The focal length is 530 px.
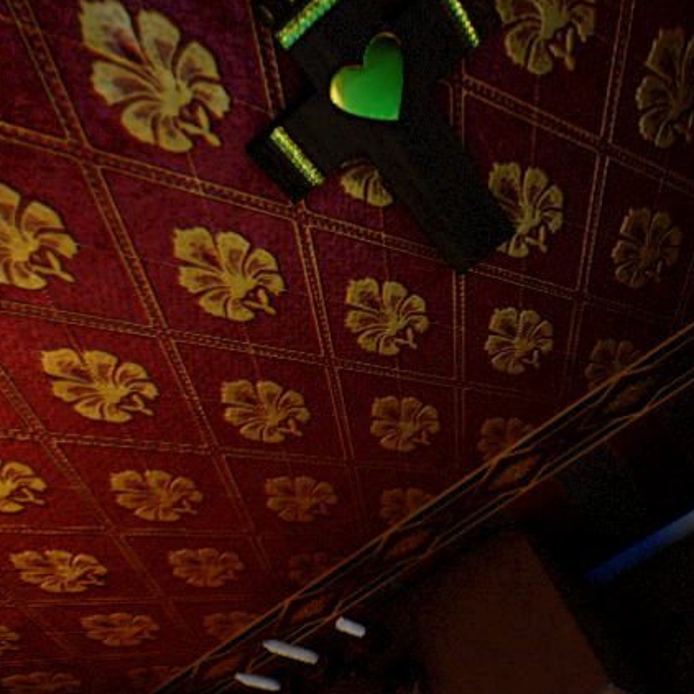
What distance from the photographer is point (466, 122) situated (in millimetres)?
930

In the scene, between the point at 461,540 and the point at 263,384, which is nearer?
the point at 263,384

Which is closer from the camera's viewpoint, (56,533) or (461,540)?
(56,533)

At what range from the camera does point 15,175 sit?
782mm

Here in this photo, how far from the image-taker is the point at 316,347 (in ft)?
3.80

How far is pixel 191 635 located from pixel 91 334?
4.02 feet

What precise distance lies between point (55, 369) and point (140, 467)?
34cm

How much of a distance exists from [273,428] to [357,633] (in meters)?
0.61

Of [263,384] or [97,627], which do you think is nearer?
[263,384]

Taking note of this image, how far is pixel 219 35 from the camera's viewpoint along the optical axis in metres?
0.74

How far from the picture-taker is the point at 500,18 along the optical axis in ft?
2.74

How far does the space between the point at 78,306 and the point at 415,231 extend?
66 centimetres

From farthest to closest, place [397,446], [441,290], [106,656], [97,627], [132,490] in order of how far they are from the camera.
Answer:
[106,656], [97,627], [397,446], [132,490], [441,290]

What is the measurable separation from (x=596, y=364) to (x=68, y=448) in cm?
133

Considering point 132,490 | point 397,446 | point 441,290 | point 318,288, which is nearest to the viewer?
point 318,288

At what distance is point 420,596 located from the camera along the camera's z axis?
1.89 m

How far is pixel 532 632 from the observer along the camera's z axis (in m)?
1.64

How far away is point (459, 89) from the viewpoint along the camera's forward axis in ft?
2.92

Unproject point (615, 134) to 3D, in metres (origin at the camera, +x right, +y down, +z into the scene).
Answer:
(0.53, -0.42, 1.03)

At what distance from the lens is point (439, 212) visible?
3.23 feet

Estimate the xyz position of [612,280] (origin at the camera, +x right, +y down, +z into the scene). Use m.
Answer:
(0.64, -0.16, 1.28)

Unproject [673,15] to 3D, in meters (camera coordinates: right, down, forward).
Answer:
(0.58, -0.59, 0.91)

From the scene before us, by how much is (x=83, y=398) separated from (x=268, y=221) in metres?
0.54
